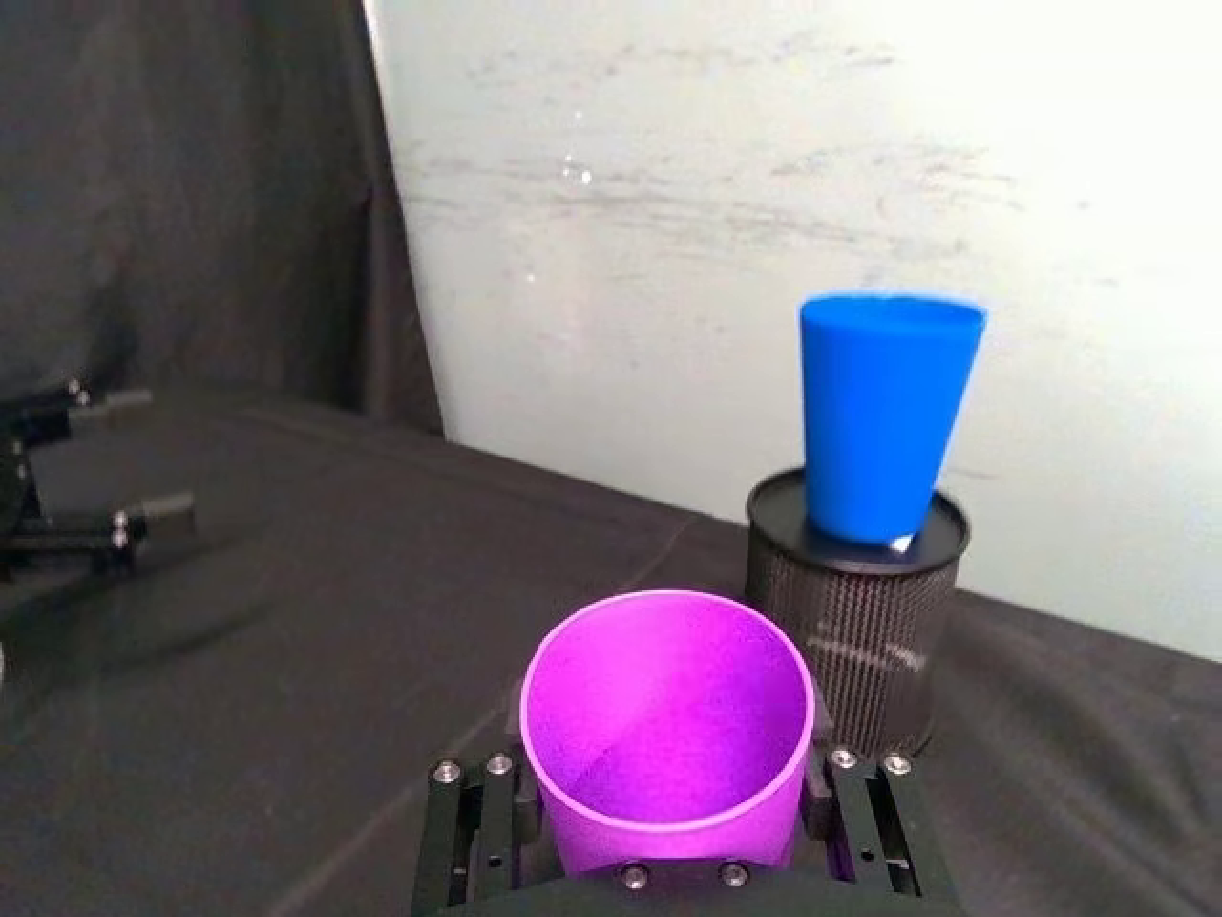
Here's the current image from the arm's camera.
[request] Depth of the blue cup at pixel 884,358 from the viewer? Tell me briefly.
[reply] 243 mm or so.
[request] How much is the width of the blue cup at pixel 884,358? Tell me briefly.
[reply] Looks like 50 mm.
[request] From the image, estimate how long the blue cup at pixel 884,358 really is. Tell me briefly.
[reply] It's 96 mm long.
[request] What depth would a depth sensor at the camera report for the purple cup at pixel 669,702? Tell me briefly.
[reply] Around 167 mm.
